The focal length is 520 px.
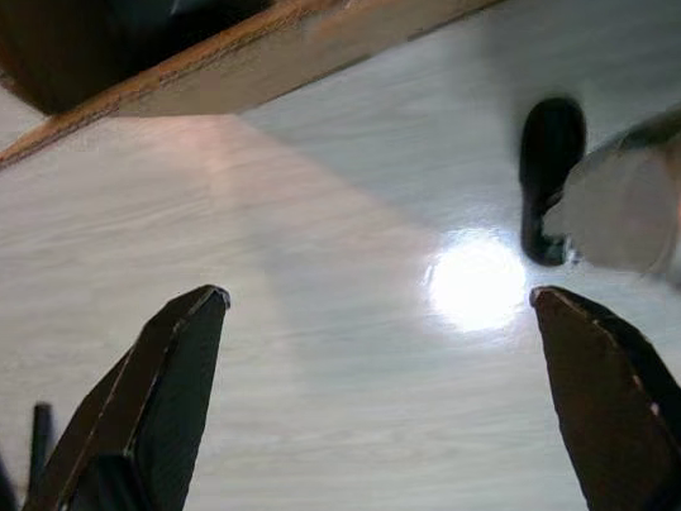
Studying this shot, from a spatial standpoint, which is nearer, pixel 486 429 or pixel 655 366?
pixel 655 366

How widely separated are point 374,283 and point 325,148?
0.18m

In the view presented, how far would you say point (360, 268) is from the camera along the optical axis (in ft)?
2.13

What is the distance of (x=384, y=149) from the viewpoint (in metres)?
0.61

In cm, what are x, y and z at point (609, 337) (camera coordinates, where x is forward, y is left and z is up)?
(8.3, -4.4, -1.3)

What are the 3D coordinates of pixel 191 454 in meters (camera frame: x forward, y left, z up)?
(0.088, 0.025, -0.034)

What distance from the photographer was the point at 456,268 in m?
0.63

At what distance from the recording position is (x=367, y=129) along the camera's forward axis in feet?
1.98

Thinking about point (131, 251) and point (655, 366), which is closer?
point (655, 366)

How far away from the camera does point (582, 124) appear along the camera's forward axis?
21.40 inches

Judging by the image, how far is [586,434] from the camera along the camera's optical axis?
0.291 feet

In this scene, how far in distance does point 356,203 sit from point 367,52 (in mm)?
175

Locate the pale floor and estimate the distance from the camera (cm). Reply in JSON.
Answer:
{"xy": [342, 430], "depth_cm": 72.0}

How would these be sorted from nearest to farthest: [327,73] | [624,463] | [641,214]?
[624,463], [641,214], [327,73]

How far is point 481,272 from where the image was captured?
0.63 metres

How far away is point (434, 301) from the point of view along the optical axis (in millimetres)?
646

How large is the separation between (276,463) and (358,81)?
0.55 metres

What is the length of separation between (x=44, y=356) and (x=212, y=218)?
37.8cm
